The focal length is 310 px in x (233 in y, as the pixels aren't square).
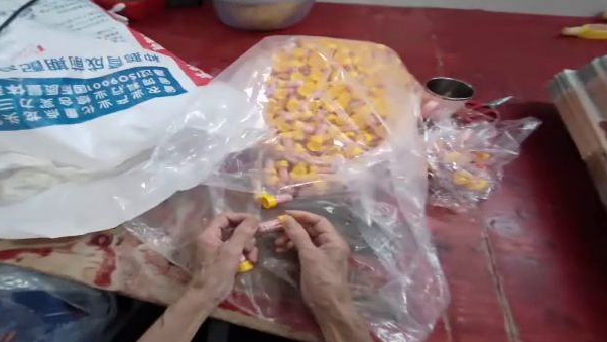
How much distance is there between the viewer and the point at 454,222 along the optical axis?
52.5cm

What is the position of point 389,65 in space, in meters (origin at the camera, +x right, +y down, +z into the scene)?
(0.153, -0.262, 0.627)

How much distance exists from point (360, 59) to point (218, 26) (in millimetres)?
528

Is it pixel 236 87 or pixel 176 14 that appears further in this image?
pixel 176 14

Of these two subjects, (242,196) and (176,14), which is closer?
(242,196)

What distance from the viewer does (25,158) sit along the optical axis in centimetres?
42.4

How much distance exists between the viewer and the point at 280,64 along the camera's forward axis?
1.981 ft

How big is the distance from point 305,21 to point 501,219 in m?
0.797

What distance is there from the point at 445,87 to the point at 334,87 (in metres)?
0.212

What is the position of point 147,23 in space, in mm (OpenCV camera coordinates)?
(-497, -636, 895)

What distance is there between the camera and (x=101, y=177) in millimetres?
459

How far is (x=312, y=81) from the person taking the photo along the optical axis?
1.885 ft

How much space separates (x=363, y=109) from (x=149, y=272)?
48.2 centimetres

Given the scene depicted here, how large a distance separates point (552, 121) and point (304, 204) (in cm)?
55.9

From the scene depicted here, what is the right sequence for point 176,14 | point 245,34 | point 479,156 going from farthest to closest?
point 176,14 → point 245,34 → point 479,156

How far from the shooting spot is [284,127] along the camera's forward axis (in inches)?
21.87

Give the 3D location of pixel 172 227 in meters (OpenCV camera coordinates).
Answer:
(-0.186, 0.109, 0.426)

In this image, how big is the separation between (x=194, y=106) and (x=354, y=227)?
12.96 inches

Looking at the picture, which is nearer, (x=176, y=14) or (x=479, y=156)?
(x=479, y=156)

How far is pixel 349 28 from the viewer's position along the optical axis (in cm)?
90.7

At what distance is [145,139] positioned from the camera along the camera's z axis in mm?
452

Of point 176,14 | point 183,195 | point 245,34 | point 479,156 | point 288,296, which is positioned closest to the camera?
point 288,296

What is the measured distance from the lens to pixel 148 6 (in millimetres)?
828
